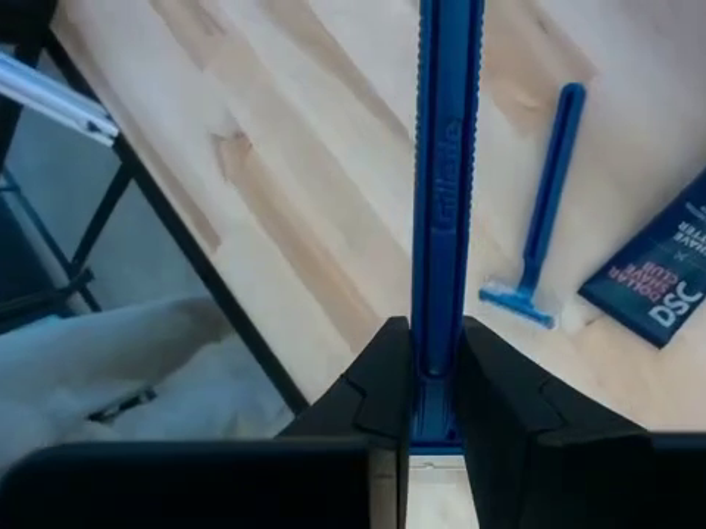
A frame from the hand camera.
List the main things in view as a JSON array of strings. ["gripper", "blue object held in the gripper", "razor", "Dollar Shave Club tube", "wooden tabletop"]
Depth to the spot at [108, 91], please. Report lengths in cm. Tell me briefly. Approximately 39.0 cm.
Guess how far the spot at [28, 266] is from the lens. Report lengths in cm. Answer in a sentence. The camera is 225.5 cm from the spot at [28, 266].
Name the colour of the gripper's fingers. The gripper's fingers are black.
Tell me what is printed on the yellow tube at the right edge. The tube is dark blue, not yellow; it reads "DSC" and "Dollar Shave Club".
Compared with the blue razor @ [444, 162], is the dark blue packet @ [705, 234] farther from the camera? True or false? True
